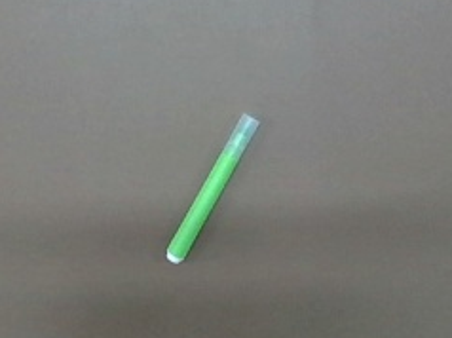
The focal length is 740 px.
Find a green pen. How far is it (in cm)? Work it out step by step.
Position in the image: (211, 188)
Opposite edges: (171, 262), (252, 116)
Apparent span = sqrt((252 - 171)**2 + (262 - 116)**2) = 167 px
True span ~ 13.2 cm
Distance = focal length * true span / apparent span = 740 * 13.2 / 167 = 58.5 cm
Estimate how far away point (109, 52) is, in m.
0.58
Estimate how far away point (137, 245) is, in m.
0.59
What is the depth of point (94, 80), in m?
0.58
